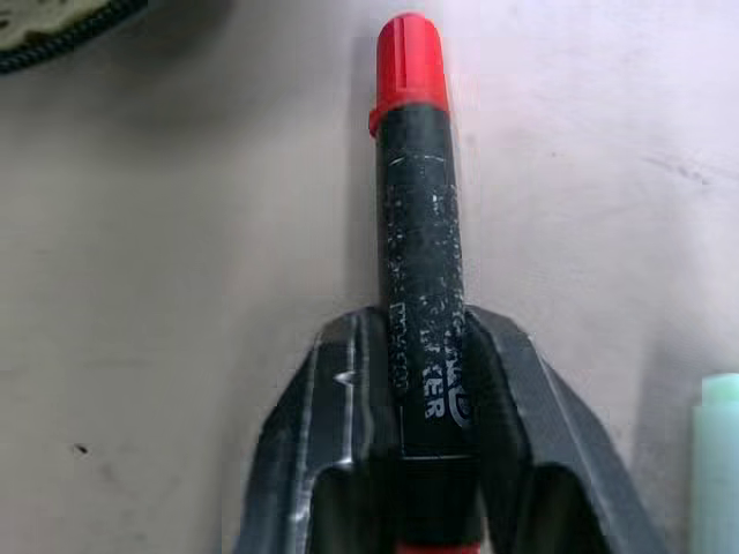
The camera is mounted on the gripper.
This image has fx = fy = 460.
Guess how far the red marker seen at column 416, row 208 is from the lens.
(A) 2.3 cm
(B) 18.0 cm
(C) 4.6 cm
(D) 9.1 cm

D

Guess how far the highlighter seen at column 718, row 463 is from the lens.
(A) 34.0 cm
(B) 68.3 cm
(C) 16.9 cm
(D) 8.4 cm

D

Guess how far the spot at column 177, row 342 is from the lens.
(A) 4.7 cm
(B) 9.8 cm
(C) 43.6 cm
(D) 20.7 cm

B

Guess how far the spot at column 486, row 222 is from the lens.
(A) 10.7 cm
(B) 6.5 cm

A

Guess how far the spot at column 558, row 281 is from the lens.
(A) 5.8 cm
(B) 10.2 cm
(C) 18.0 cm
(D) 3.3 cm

B

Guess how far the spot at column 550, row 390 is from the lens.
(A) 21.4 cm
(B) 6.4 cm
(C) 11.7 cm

B

